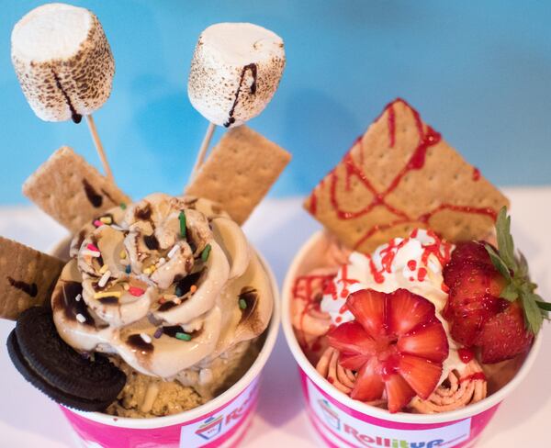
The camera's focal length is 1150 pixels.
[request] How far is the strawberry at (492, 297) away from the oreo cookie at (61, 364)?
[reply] 16 centimeters
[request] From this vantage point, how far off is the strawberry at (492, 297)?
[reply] 42 centimeters
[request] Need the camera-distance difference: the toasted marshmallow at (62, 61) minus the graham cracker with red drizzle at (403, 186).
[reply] -8 centimeters
